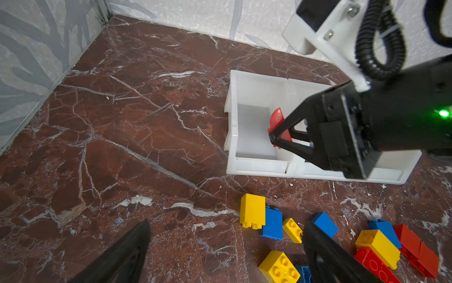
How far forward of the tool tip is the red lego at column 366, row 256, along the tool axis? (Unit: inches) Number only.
3.2
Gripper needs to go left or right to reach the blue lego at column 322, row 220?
right
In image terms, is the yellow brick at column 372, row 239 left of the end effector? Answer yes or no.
no
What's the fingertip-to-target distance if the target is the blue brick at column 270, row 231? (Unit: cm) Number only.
18.4
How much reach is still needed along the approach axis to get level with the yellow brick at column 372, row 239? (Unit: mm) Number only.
97
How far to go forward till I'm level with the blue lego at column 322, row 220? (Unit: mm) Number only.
119
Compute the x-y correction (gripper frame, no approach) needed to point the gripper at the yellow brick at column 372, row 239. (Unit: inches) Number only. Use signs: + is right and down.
[9.4, 6.2]
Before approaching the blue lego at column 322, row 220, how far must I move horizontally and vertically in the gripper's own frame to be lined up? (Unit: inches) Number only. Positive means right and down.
[6.5, 5.7]
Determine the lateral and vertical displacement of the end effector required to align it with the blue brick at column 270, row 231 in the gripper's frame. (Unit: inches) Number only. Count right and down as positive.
[2.8, 5.5]
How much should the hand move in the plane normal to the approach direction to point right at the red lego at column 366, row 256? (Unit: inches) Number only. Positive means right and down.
[8.7, 6.8]
